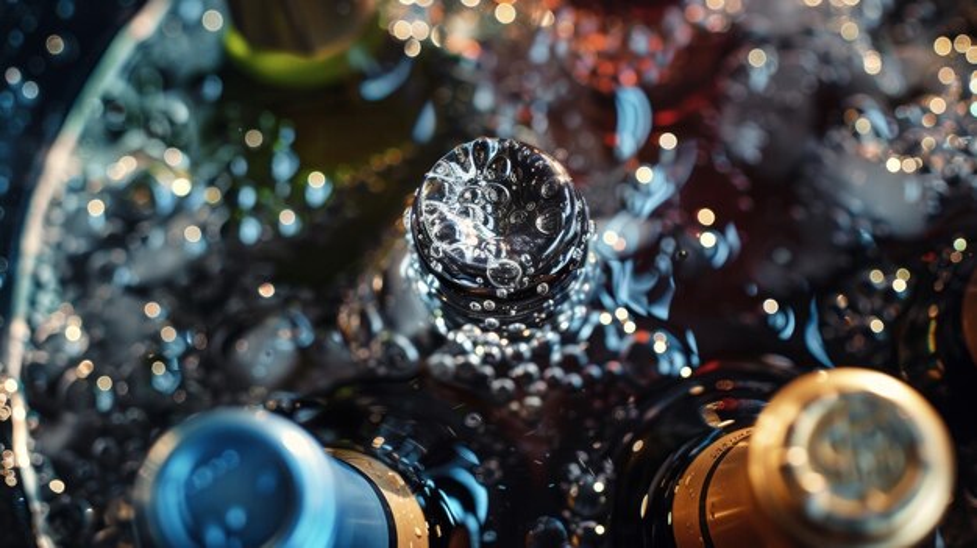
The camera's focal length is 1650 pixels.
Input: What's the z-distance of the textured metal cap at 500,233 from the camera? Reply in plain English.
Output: I'd say 27.5 centimetres.
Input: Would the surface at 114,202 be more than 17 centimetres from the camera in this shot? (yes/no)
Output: yes
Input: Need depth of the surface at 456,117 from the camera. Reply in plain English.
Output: The surface at 456,117 sits about 32.1 centimetres away.
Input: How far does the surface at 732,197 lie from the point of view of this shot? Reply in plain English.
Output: About 31.0 centimetres from the camera.
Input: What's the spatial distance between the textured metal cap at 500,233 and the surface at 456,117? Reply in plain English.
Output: It comes to 5.1 centimetres.
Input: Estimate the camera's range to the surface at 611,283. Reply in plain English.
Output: Around 30.0 centimetres.
